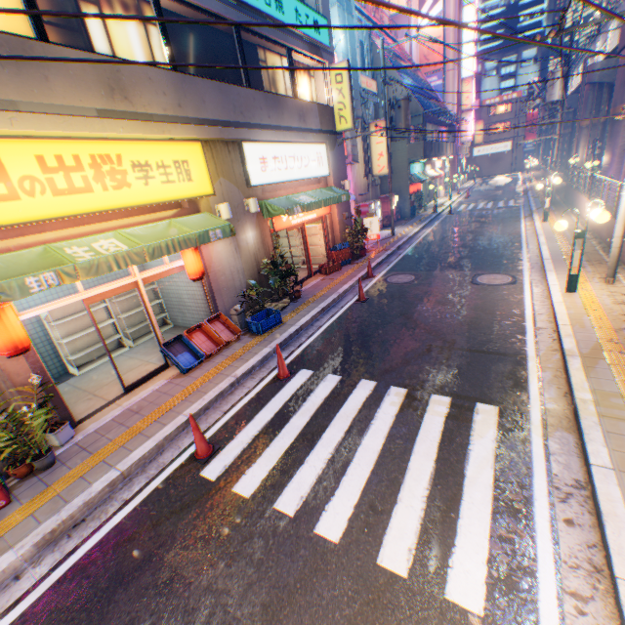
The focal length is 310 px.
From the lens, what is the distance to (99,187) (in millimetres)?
6348

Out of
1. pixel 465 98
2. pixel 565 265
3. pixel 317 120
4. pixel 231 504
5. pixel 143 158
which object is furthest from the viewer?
pixel 465 98

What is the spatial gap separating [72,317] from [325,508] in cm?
823

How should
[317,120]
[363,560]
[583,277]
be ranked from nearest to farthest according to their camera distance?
[363,560] → [583,277] → [317,120]

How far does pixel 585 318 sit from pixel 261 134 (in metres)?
10.3

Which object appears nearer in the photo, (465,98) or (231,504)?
(231,504)

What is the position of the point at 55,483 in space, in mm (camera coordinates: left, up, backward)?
(4201, -2798, -5102)

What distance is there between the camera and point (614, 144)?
58.5ft

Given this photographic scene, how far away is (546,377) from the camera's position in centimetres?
589

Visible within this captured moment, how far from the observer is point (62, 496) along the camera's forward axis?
4.84m

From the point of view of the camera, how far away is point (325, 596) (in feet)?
10.9

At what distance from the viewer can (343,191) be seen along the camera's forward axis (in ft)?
46.2

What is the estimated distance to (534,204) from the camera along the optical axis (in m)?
22.3

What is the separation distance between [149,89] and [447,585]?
1000 centimetres

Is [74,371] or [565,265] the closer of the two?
[74,371]

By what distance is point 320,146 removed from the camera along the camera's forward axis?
1339 cm

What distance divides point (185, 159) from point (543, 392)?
9.37 m

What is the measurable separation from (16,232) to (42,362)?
7.90 ft

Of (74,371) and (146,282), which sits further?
(74,371)

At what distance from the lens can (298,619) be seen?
3.18 metres

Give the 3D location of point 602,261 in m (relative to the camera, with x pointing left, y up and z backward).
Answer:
(-9.55, 1.69, -10.30)

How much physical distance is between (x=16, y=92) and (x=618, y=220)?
13.1 meters

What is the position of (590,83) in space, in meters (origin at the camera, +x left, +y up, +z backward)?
(-23.28, 19.19, -26.19)
